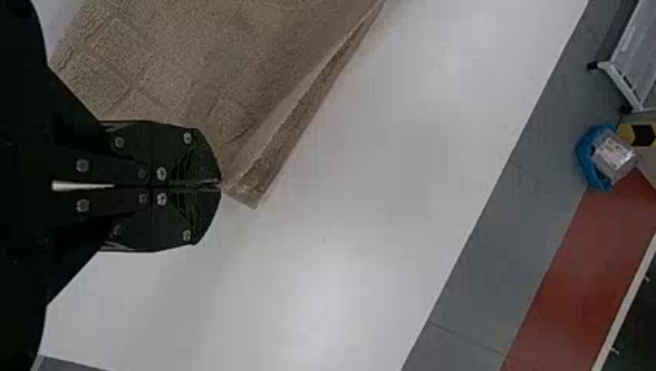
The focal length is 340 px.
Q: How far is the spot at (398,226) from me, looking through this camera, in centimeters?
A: About 33.4 cm.
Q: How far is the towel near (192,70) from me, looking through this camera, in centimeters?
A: About 23.5 cm.
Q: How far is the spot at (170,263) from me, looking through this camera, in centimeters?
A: About 25.5 cm.
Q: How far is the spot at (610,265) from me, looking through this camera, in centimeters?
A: About 202.7 cm.
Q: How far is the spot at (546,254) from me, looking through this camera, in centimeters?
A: About 174.7 cm.
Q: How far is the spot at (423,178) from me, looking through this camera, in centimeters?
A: About 33.8 cm.
